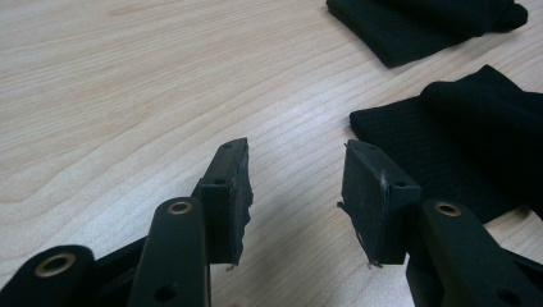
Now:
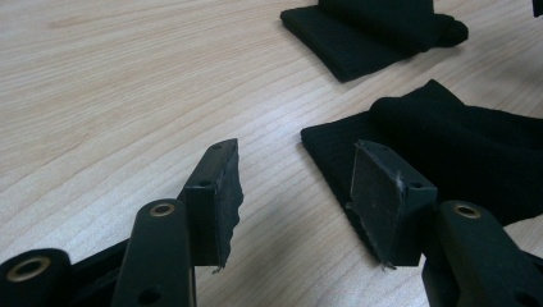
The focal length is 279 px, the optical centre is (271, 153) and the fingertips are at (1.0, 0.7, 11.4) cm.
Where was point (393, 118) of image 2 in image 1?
[445, 103]
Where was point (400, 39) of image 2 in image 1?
[452, 23]
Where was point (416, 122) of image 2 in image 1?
[473, 106]
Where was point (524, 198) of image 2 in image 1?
out of view
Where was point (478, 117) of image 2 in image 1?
[538, 102]
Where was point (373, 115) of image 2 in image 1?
[423, 100]
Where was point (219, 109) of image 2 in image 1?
[268, 92]
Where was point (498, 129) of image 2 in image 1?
out of view
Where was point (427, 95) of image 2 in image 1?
[481, 80]
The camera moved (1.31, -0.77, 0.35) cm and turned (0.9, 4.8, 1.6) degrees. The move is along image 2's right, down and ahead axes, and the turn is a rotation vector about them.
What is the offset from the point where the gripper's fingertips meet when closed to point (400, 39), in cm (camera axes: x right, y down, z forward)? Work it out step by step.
Same point in image 1: (452, 23)
Lens distortion: small
Corrected for the turn = (452, 23) rotated by (-0.9, -4.8, -1.6) degrees = (416, 30)
Disparity in x = 416 − 400 = 16 px
Pixels from centre = 416 − 271 = 145 px
Depth = (focal length × move right − pixels from centre × move ahead) ÷ disparity = (279 × 1.31 − 145 × 0.35) ÷ 16 = (365.49 − 50.75) ÷ 16 = 314.74 ÷ 16 = 19.7 cm
Right of the camera ≈ 9.1 cm
Down from the camera ≈ -8.2 cm
Offset = (right, down, depth) − fingertips = (9.1, -8.2, 19.7) − (1.0, 0.7, 11.4) = (8.1, -8.9, 8.3) cm
Between the fingers? no
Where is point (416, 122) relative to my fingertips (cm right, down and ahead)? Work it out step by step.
Same point in image 1: (473, 106)
Lens distortion: small
Corrected for the turn = (473, 106) rotated by (-0.9, -4.8, -1.6) degrees = (438, 108)
Disparity in x = 438 − 416 = 22 px
Pixels from centre = 438 − 271 = 167 px
Depth = (focal length × move right − pixels from centre × move ahead) ÷ disparity = (279 × 1.31 − 167 × 0.35) ÷ 22 = (365.49 − 58.45) ÷ 22 = 307.04 ÷ 22 = 14.0 cm
Right of the camera = (x − centre x) × depth ÷ focal length = (416 − 271) × 14.0 ÷ 279 = 7.3 cm
Down from the camera = (y − centre y) × depth ÷ focal length = (122 − 153) × 14.0 ÷ 279 = -1.6 cm
Offset = (right, down, depth) − fingertips = (7.3, -1.6, 14.0) − (1.0, 0.7, 11.4) = (6.3, -2.3, 2.6) cm
Between the fingers? no
